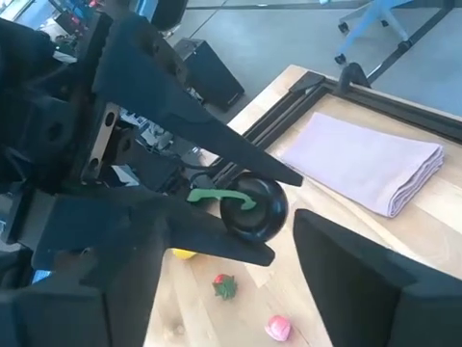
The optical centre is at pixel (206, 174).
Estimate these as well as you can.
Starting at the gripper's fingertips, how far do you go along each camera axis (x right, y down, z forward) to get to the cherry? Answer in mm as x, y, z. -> (9, -5, 10)
